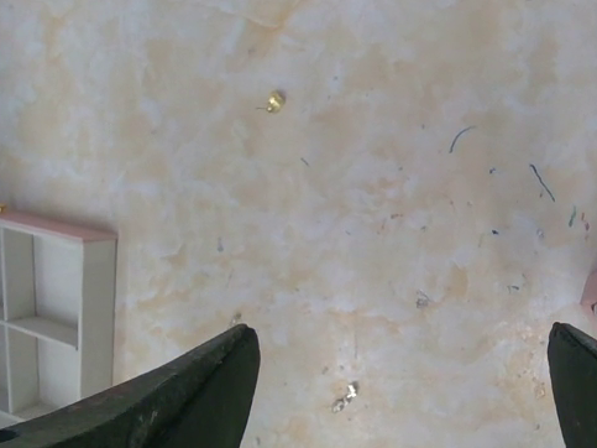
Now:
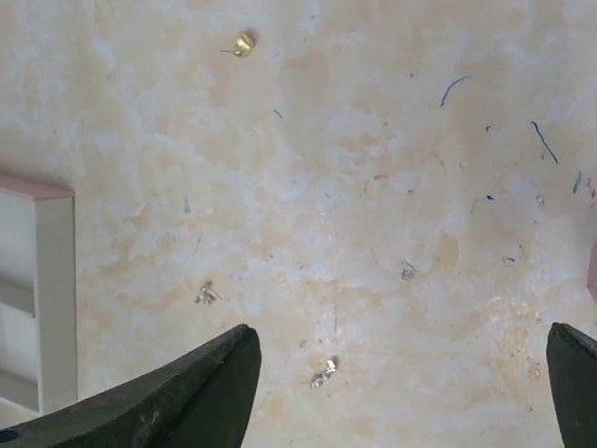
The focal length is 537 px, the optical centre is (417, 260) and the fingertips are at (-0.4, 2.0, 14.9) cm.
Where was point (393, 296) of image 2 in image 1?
[409, 324]
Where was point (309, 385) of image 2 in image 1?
[331, 410]
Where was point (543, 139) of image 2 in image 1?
[540, 179]
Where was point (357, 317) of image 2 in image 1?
[376, 344]
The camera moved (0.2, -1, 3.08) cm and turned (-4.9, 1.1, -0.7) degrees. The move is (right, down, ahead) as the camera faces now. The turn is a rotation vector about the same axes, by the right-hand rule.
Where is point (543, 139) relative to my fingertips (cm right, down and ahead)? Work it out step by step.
In image 1: (540, 179)
Lens distortion: small, but the parallax is too slight for a reliable depth
Depth by eye: about 26.5 cm
Right of the camera = (x - centre x) * depth / focal length = (543 - 417) * 26.5 / 537 = 6.2 cm
Down from the camera = (y - centre y) * depth / focal length = (139 - 260) * 26.5 / 537 = -6.0 cm
From the fingertips = (right, down, depth) - fingertips = (6.2, -6.0, 26.5) - (-0.4, 2.0, 14.9) = (6.6, -8.0, 11.6) cm
Between the fingers? no
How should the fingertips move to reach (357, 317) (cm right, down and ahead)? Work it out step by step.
In image 1: (376, 344)
Lens distortion: small
With the camera's turn undone = (376, 344) rotated by (4.9, -1.1, 0.7) degrees = (365, 297)
Parallax in y = 297 - 317 = -20 px
Pixels from centre = 297 - 260 = 37 px
Depth = (focal length * move down - pixels from centre * move ahead) / parallax = (537 * (-1) - 37 * 3.08) / (-20) = (-537 - 113.96) / (-20) = -650.96 / (-20) = 32.5 cm
Right of the camera = (x - centre x) * depth / focal length = (357 - 417) * 32.5 / 537 = -3.6 cm
Down from the camera = (y - centre y) * depth / focal length = (317 - 260) * 32.5 / 537 = 3.4 cm
From the fingertips = (right, down, depth) - fingertips = (-3.6, 3.4, 32.5) - (-0.4, 2.0, 14.9) = (-3.2, 1.4, 17.6) cm
Between the fingers? no
